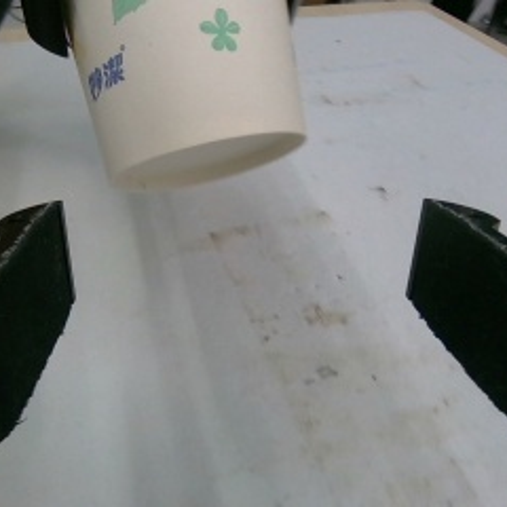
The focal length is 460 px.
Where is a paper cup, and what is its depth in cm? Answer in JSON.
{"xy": [186, 62], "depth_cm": 10.1}
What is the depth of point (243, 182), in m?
0.298
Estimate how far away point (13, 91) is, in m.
0.377
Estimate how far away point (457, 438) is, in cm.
18.5
